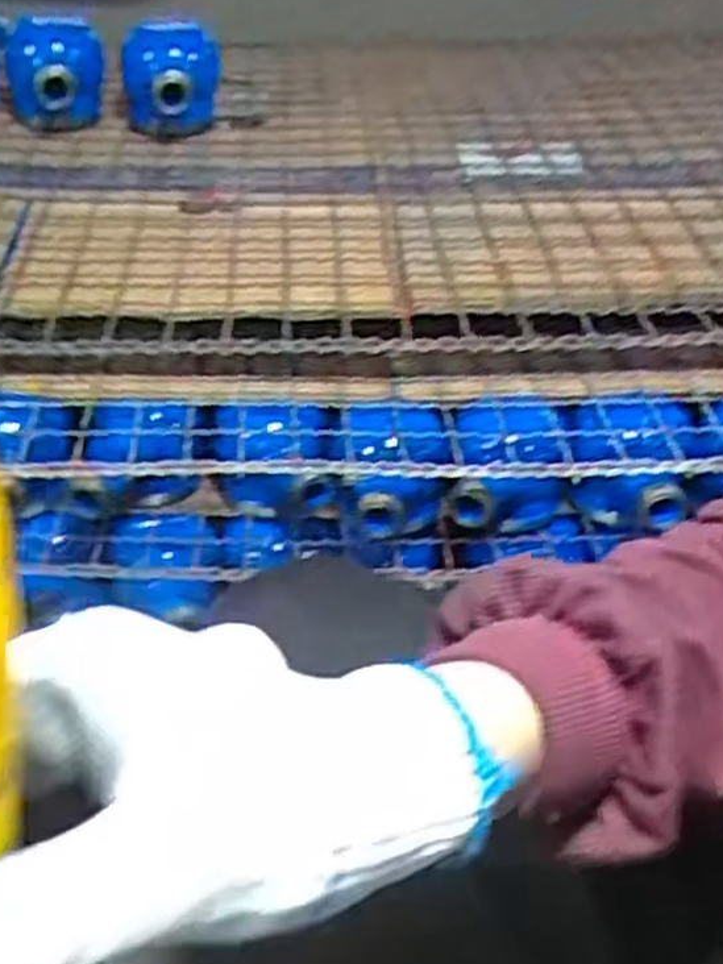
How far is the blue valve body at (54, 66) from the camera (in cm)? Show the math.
Endpoints: (54, 16), (54, 130)
Actual span ≈ 9.6 cm
Span in pixels = 130 − 16 = 114 px
Focal length ≈ 1000 px
Distance = focal length × actual span ÷ span in pixels = 1000 × 9.6 ÷ 114 = 84.2 cm
